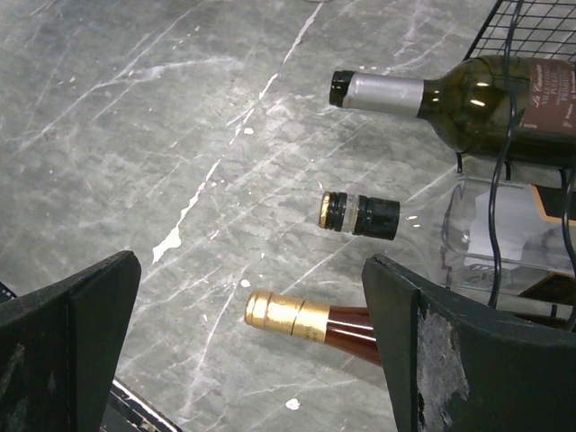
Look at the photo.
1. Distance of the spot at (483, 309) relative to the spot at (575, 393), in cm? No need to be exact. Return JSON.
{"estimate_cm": 4}
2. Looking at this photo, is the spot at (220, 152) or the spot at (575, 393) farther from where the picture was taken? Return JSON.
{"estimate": "spot at (220, 152)"}
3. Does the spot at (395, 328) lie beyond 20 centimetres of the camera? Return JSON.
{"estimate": false}
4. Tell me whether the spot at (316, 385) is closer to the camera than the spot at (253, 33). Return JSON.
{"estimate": true}
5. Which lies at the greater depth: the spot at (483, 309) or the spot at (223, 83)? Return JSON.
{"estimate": "spot at (223, 83)"}
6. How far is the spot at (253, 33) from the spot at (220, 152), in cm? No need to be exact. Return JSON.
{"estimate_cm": 13}
